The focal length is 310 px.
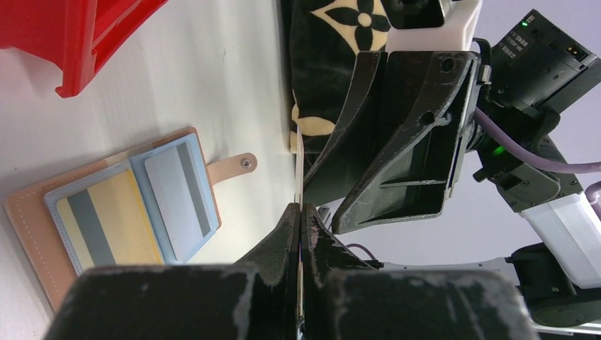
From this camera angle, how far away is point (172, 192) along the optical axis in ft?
0.781

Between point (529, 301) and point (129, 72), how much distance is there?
1.693 feet

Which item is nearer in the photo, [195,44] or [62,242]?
[62,242]

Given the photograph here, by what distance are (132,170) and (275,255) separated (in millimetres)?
167

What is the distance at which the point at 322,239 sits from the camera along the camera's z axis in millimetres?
96

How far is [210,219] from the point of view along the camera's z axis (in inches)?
11.14

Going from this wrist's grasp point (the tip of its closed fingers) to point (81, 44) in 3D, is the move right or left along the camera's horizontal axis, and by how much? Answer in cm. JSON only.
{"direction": "left", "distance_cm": 9.0}

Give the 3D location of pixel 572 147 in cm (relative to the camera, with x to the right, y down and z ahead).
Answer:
(56.9, -5.0, 64.6)

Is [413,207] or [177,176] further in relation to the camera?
[177,176]

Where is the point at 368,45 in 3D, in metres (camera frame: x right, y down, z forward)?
(0.101, -0.201, 0.488)

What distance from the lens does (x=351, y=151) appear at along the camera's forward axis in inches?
7.97

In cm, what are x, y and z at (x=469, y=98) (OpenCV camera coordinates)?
(9.7, -4.3, 17.9)

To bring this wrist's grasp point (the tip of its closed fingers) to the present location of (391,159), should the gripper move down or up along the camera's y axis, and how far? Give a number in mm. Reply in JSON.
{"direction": "up", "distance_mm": 25}

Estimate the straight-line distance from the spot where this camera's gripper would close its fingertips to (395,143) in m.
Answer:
0.066

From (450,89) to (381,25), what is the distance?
36.6 cm

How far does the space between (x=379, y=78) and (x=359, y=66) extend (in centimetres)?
1.9

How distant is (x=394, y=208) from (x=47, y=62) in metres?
0.212

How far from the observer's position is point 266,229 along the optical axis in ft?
1.429

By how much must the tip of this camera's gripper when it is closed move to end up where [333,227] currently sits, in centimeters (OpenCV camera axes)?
(1.6, 1.1, 1.1)

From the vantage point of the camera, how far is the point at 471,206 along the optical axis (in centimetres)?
72.5

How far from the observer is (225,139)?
337 millimetres

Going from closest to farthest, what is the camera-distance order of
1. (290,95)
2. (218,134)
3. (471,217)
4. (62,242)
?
1. (62,242)
2. (218,134)
3. (290,95)
4. (471,217)

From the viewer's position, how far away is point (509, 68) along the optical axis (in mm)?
222

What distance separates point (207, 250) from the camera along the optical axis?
29.5 cm

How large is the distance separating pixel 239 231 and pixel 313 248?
287mm

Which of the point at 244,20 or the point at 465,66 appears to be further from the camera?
the point at 244,20

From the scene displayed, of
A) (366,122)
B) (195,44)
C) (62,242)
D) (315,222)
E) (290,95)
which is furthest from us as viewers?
(290,95)
